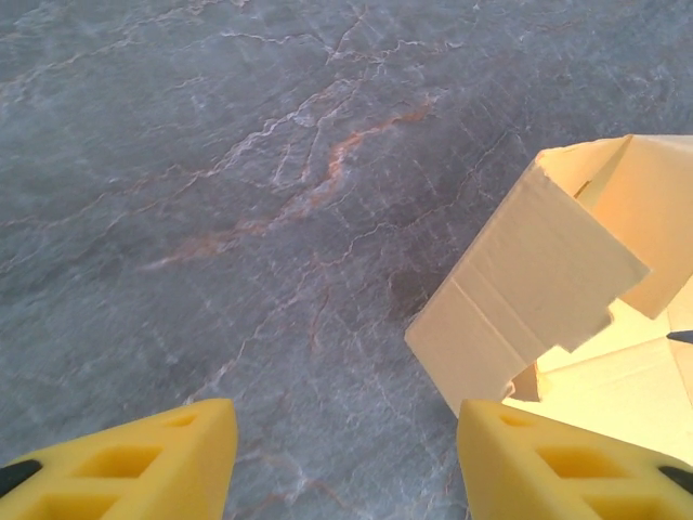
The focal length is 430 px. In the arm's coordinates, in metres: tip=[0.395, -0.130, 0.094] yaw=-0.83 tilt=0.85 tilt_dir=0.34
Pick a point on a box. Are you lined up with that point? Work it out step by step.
Box: pixel (541, 293)
Going straight down, the gripper lands at: (264, 410)
Error right in the image ≈ 0.059 m
Error up in the image ≈ 0.032 m
Image right, in the arm's axes = (cos(yaw), sin(yaw)) = (cos(-0.83), sin(-0.83)) = (0.675, -0.738)
Image up, in the arm's axes = (-sin(yaw), cos(yaw)) = (0.738, 0.675)
Move = error right · image right + error up · image up = 0.059 · (0.675, -0.738) + 0.032 · (0.738, 0.675) = (0.063, -0.022) m
Goal = tip + move = (0.395, -0.130) + (0.063, -0.022) = (0.458, -0.152) m
Length of the move = √(0.063² + (-0.022)²) = 0.067 m
Lined up (within 0.02 m)? 0.067 ≥ 0.02, so no
